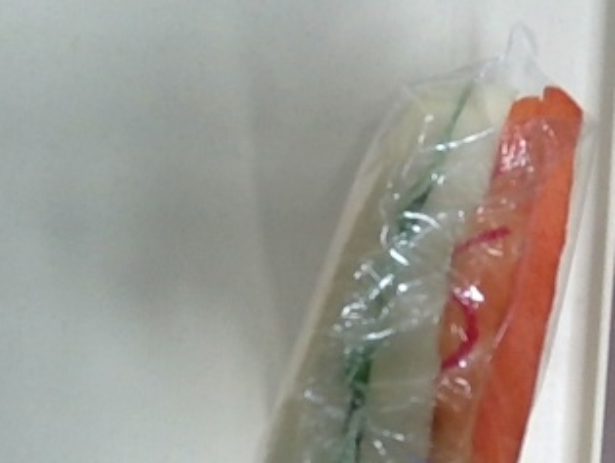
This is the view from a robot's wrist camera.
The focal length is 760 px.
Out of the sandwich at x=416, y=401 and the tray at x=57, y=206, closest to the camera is the sandwich.
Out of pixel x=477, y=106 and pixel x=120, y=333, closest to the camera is pixel x=477, y=106.
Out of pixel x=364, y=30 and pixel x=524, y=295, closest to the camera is pixel x=524, y=295.
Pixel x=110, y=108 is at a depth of 25.5 centimetres.
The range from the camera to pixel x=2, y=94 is 25.8 centimetres.
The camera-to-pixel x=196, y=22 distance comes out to 25.2 centimetres.
